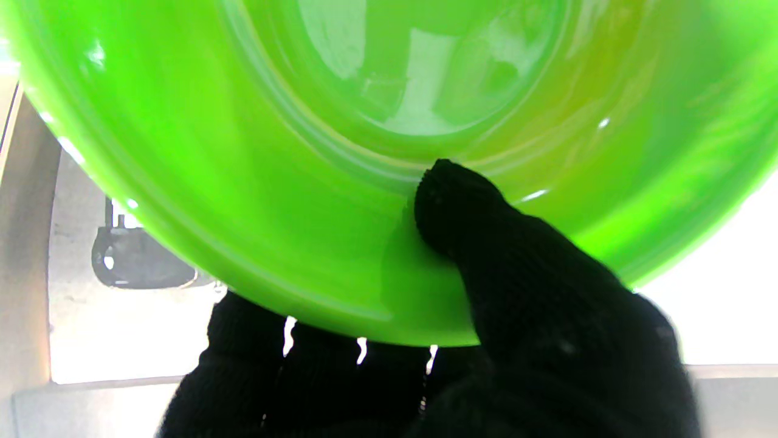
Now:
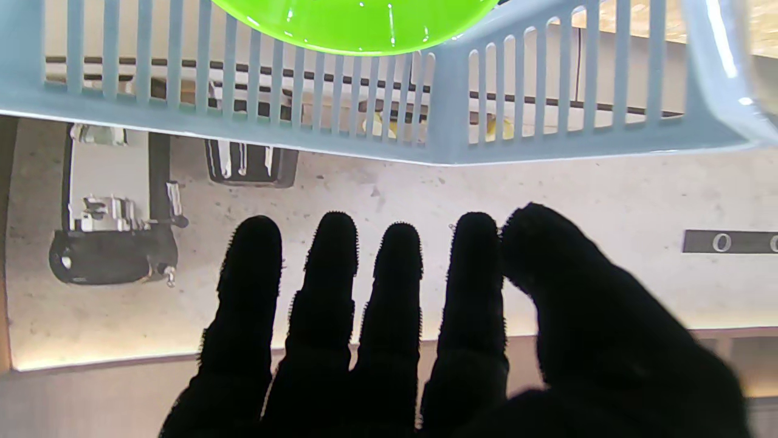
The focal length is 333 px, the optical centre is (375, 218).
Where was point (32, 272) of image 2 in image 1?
[75, 273]
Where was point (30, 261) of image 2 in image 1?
[72, 261]
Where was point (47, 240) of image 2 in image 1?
[90, 238]
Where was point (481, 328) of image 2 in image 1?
on the gripper
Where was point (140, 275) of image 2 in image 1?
[185, 279]
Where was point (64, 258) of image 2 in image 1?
[107, 258]
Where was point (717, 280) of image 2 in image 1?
out of view
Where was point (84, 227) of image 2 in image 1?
[127, 224]
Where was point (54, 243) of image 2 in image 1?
[97, 241]
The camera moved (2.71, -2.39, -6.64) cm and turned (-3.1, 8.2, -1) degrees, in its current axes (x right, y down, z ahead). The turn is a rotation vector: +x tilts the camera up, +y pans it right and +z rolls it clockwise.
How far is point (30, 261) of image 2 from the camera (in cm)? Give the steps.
Match in image 1: (72, 261)
Lens distortion: too large to triangulate
Depth by eye: about 33.2 cm
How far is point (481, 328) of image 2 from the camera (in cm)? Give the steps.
Match in image 1: it moves with the camera, so can't triangulate
Depth by eye: about 10.1 cm
